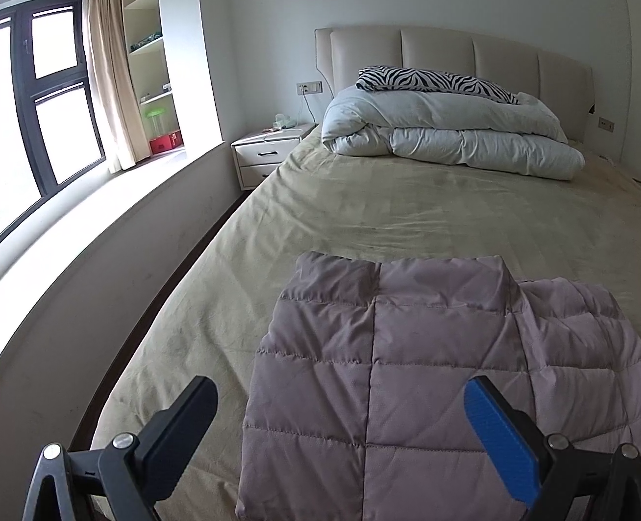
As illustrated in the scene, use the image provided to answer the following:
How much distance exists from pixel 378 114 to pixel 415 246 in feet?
2.187

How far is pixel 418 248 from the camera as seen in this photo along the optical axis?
52.4 centimetres

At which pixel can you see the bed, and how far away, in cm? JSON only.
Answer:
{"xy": [436, 215], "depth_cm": 64.9}

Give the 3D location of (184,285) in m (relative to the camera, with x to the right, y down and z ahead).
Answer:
(-0.260, 0.043, 0.531)

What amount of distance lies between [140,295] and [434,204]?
48.90 inches

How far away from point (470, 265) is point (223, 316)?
0.361 meters

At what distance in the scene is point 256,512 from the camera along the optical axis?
179 millimetres

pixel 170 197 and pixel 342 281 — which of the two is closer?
pixel 342 281

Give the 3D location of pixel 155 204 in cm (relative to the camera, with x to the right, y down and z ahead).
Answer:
(-81.2, -29.1, 130.8)

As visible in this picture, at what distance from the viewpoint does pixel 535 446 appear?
0.055m

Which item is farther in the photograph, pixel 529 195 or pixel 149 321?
pixel 149 321

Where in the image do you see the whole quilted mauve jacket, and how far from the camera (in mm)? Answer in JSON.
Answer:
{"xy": [441, 391], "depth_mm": 220}

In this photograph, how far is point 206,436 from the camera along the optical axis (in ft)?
0.942

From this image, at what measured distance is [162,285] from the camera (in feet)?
4.426

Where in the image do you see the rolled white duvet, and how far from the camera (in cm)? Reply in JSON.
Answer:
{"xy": [451, 132], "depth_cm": 91.6}

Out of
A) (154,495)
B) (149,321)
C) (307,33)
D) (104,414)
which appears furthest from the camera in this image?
(307,33)

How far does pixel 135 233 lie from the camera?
46.30 inches

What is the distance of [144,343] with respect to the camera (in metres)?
0.422

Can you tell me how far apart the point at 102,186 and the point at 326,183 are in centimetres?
182.5

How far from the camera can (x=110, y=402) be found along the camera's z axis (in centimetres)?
32.5
